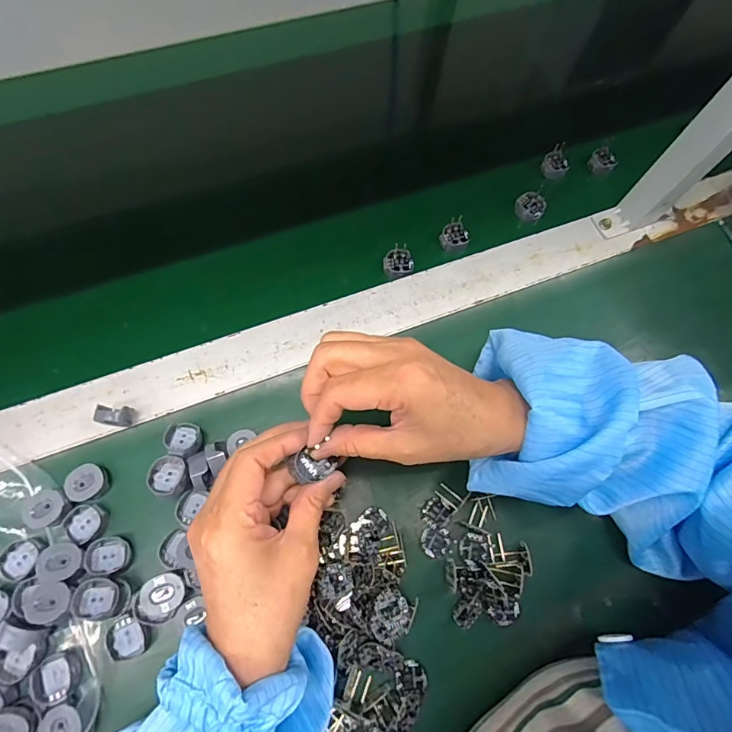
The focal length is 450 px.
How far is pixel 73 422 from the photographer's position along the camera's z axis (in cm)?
36.2

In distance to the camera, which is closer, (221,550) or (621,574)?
(221,550)

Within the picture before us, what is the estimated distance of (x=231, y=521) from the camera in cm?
23.5

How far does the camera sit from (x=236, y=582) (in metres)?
0.229

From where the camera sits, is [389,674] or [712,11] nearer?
[389,674]

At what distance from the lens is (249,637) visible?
230 mm

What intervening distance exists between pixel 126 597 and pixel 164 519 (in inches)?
2.21

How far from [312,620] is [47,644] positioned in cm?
18.6

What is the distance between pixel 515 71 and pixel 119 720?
1.222m

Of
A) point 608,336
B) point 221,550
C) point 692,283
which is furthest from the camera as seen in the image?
point 692,283

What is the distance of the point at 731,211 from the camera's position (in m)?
0.456

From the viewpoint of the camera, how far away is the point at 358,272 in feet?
1.434

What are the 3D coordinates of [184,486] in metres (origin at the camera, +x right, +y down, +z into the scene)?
(-0.134, 0.089, 0.334)

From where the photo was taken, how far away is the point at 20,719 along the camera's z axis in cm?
28.4

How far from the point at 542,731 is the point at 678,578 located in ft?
0.551

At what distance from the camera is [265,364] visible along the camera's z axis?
0.390 meters

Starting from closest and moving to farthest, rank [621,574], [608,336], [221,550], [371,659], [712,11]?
[221,550] → [371,659] → [621,574] → [608,336] → [712,11]

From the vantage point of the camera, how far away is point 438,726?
12.10 inches

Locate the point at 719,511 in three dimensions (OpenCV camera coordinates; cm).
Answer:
(21.6, 8.9, 27.6)

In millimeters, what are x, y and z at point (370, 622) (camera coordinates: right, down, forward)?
(3, 177, 310)

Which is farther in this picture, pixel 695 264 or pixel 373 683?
pixel 695 264

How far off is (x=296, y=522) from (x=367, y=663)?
5.07 inches

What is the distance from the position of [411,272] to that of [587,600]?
0.309 metres
